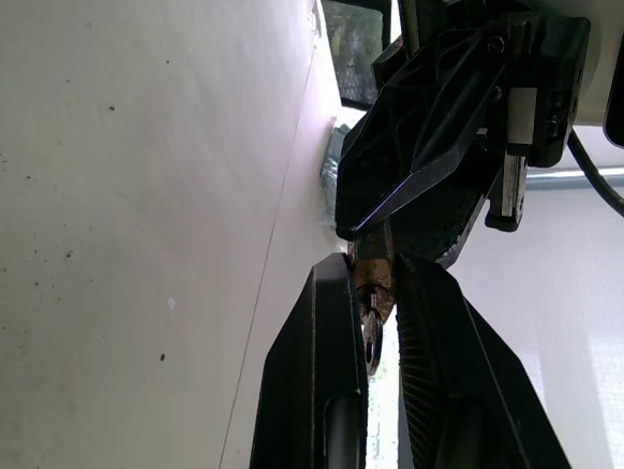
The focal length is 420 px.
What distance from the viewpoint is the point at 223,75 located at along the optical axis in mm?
329

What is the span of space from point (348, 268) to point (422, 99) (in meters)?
0.04

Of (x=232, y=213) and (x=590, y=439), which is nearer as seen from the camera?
(x=232, y=213)

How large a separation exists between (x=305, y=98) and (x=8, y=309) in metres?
0.48

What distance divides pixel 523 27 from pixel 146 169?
18.2cm

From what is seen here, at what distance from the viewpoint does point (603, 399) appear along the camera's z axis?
2.385 feet

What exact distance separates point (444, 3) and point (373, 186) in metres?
0.06

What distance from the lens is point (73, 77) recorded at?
0.17 m

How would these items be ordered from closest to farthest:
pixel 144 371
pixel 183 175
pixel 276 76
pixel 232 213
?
pixel 144 371, pixel 183 175, pixel 232 213, pixel 276 76

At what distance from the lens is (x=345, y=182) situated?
0.09m

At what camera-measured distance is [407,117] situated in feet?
0.31

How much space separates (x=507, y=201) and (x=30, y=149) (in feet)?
0.56

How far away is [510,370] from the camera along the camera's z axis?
2.60 inches

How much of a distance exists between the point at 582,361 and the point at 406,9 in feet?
2.74

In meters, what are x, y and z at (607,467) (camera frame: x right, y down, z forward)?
(0.472, 0.373, 0.682)

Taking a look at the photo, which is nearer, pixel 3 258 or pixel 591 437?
pixel 3 258

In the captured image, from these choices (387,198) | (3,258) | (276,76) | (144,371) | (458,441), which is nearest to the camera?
(458,441)

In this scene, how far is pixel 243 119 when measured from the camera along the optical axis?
369mm

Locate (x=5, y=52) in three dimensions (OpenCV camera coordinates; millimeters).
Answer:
(-106, -63, 141)

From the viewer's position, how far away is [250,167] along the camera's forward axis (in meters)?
0.38

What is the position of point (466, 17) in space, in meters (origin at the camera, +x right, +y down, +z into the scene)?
(0.044, -0.061, 0.121)

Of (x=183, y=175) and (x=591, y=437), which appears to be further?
(x=591, y=437)

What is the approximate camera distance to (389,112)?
0.10 metres
